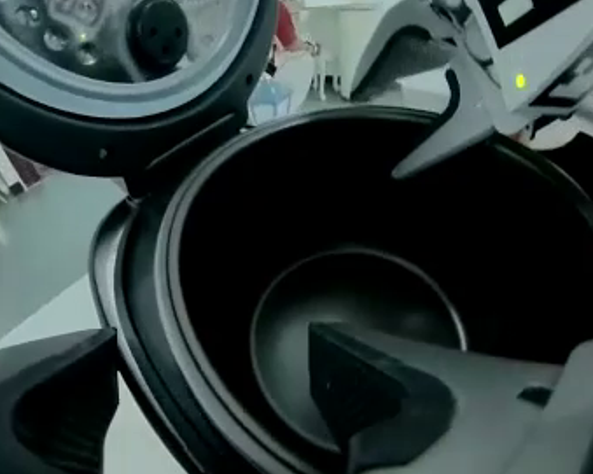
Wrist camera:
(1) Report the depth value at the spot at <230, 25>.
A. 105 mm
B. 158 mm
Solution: B. 158 mm
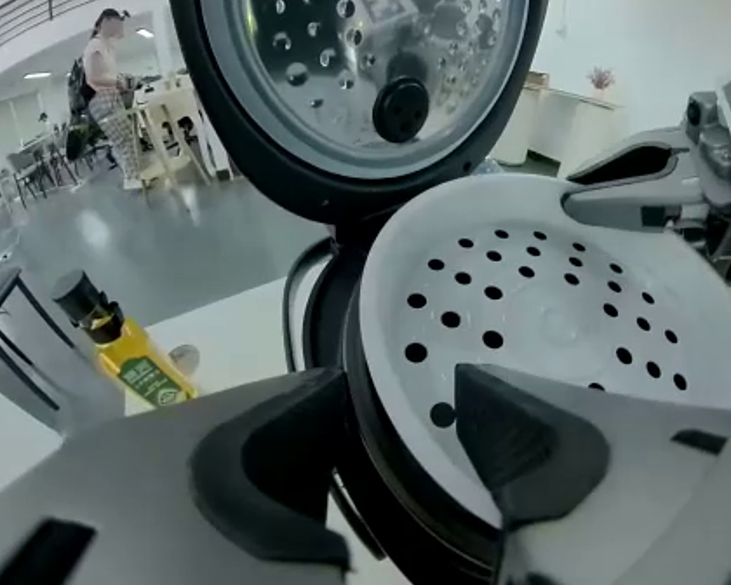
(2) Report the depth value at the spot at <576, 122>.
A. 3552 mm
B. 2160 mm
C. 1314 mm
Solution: C. 1314 mm
